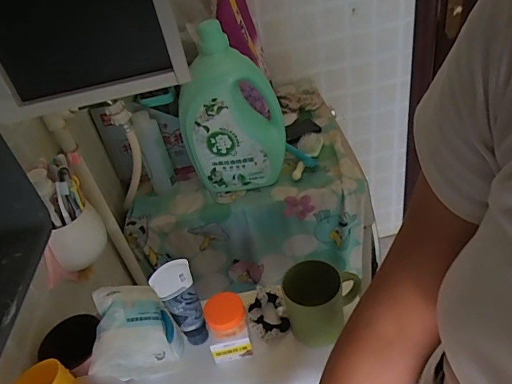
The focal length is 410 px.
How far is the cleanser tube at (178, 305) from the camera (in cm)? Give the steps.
Edges: (168, 261), (193, 345)
Actual size ≈ 12.6 cm
Size in the image = sqrt((193 - 168)^2 + (345 - 261)^2) = 88 px
Distance from the camera = focal length * actual size / size in the image = 410 * 12.6 / 88 = 58.7 cm
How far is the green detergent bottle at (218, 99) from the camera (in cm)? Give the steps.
Edges: (210, 18), (245, 189)
Actual size ≈ 37.4 cm
Size in the image = sqrt((245 - 210)^2 + (189 - 18)^2) = 175 px
Distance from the camera = focal length * actual size / size in the image = 410 * 37.4 / 175 = 87.6 cm
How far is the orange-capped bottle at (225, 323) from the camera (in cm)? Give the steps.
Edges: (220, 292), (233, 360)
Actual size ≈ 10.2 cm
Size in the image = sqrt((233 - 220)^2 + (360 - 292)^2) = 69 px
Distance from the camera = focal length * actual size / size in the image = 410 * 10.2 / 69 = 60.6 cm
